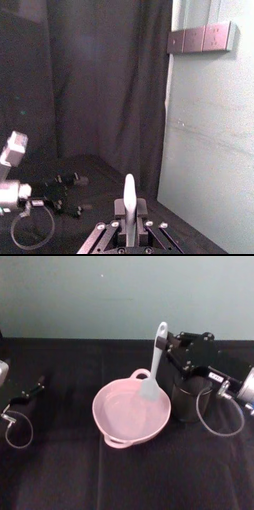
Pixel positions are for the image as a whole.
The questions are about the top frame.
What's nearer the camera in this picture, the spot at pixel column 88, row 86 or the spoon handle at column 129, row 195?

the spoon handle at column 129, row 195

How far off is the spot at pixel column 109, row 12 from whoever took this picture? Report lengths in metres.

approximately 0.792m

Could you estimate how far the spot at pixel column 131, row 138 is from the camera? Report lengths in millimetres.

approximately 981mm

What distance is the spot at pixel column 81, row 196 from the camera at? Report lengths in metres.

approximately 0.638m

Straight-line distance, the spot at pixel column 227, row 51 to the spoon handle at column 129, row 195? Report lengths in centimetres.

approximately 73.4cm

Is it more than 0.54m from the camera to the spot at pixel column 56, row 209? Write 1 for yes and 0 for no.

0

